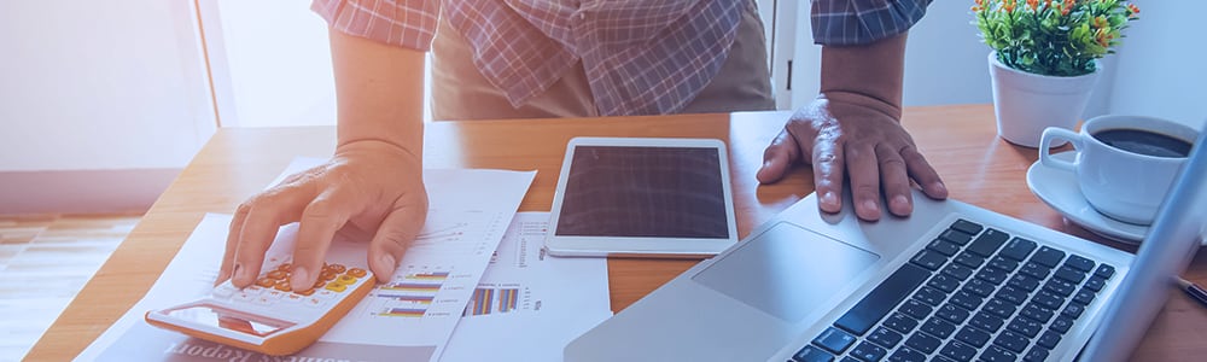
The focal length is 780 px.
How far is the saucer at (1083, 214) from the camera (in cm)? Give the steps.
Opposite edges: (1049, 156), (1136, 244)
Real size ~ 9.9 cm
Size in the image = sqrt((1136 - 1049)**2 + (244 - 156)**2) = 124 px
Distance from the camera = focal length * real size / size in the image = 780 * 9.9 / 124 = 62.3 cm
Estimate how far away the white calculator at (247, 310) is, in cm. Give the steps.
Opposite edges: (181, 333), (372, 273)
Real size ~ 12.6 cm
Size in the image = sqrt((372 - 181)**2 + (333 - 273)**2) = 200 px
Distance from the camera = focal length * real size / size in the image = 780 * 12.6 / 200 = 49.1 cm
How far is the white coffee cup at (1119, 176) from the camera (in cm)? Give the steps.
Opposite edges: (1038, 160), (1188, 159)
Real size ~ 11.2 cm
Size in the image = sqrt((1188 - 1038)**2 + (160 - 159)**2) = 150 px
Distance from the camera = focal length * real size / size in the image = 780 * 11.2 / 150 = 58.2 cm
